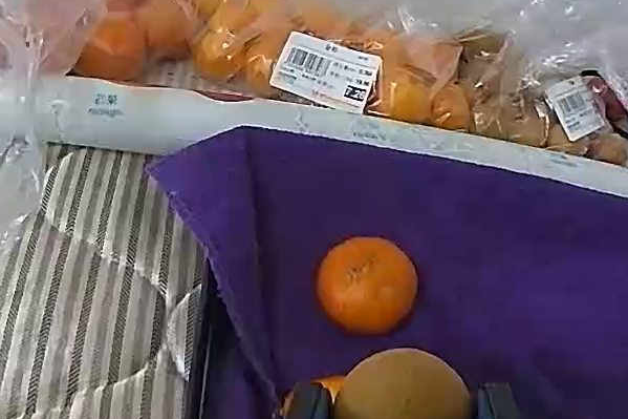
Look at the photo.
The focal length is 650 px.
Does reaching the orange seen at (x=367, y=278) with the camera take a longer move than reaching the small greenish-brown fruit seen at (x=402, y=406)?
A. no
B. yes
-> B
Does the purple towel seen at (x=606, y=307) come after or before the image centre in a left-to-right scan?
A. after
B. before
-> A
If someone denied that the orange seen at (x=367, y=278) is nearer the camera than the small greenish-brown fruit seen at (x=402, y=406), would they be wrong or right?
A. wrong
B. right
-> B
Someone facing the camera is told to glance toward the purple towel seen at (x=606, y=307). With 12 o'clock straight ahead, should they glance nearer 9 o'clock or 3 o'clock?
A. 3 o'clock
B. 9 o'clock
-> B
